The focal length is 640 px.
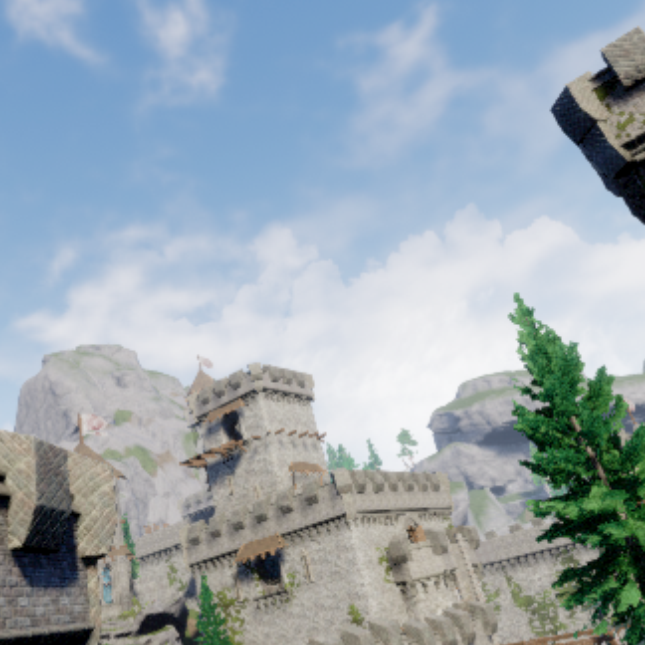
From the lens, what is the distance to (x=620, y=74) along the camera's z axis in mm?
22703

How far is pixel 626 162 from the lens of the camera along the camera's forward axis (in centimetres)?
2260

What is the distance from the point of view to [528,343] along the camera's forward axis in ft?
75.4

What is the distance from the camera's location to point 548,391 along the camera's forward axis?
844 inches

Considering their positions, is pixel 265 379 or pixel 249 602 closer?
pixel 249 602

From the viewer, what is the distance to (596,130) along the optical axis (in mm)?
23221

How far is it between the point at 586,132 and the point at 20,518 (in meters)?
21.9

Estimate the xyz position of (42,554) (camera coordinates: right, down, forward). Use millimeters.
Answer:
(-5146, 4152, 11576)

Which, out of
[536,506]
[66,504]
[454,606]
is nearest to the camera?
[66,504]

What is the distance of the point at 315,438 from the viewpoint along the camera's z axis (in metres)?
77.7

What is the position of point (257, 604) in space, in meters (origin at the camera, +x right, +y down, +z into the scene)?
(-6.38, 25.14, 60.49)

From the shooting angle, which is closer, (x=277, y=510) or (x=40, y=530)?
(x=40, y=530)

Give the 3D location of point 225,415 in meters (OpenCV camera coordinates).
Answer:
(-11.46, 10.14, 73.07)

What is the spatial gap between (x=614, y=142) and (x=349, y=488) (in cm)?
4113

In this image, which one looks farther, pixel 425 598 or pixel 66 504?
pixel 425 598

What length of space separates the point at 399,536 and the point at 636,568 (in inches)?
1630

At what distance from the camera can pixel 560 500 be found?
20.8 metres

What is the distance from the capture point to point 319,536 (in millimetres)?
58447

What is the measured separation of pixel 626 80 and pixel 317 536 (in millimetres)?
46435

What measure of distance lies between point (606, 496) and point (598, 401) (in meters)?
3.51

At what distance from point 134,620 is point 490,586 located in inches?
1700

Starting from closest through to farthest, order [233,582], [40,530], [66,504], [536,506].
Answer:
[40,530], [66,504], [536,506], [233,582]

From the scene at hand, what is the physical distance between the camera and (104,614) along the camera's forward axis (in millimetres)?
70354
